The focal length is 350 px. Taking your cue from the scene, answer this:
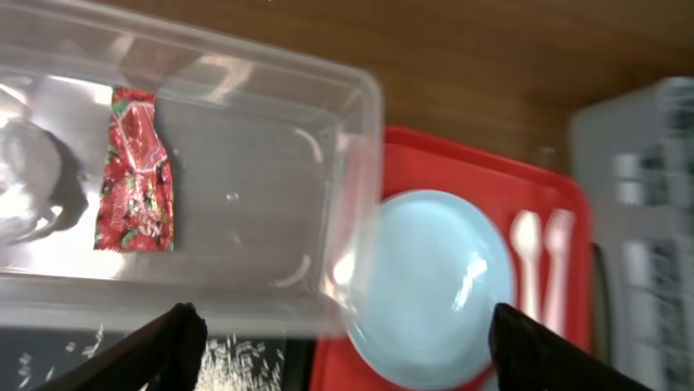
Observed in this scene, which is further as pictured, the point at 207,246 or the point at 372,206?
the point at 207,246

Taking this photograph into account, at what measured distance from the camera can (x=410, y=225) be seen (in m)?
0.35

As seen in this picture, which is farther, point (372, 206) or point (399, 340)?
point (399, 340)

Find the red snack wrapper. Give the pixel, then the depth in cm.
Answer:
(137, 173), 28.1 cm

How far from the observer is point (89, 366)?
6.1 centimetres

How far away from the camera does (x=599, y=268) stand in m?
0.39

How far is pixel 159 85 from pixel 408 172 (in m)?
0.24

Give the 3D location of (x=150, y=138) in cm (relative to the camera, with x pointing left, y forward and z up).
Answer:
(16.3, 28.8, 4.8)

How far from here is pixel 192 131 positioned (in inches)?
12.14

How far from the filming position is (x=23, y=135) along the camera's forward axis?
24.4 centimetres

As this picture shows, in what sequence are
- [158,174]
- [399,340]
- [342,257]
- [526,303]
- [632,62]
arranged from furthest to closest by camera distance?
1. [632,62]
2. [526,303]
3. [399,340]
4. [158,174]
5. [342,257]

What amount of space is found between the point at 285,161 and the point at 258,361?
177 mm

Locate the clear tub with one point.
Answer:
(324, 120)

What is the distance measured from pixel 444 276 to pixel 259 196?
19.8 centimetres

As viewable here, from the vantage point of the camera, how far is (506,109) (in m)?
0.41

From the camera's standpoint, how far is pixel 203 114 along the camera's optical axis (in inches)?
12.34

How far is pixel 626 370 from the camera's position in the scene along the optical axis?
0.36 metres

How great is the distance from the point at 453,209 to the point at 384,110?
0.409 feet

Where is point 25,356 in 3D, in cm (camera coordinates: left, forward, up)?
(23.7, 25.7, -11.8)
